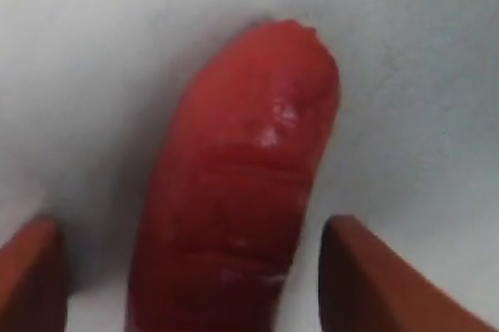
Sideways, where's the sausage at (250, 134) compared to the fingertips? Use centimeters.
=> Right 0.8 centimetres
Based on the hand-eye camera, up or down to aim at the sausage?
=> Up
